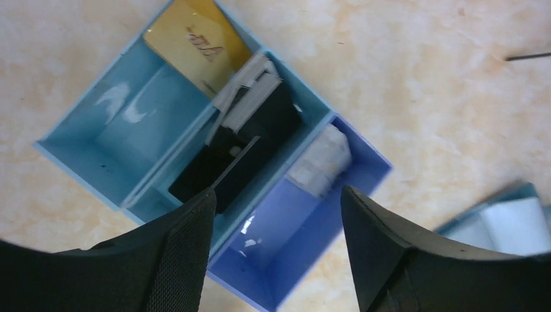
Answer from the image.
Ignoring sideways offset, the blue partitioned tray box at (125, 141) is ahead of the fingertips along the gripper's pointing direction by ten centimetres.
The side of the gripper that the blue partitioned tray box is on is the left.
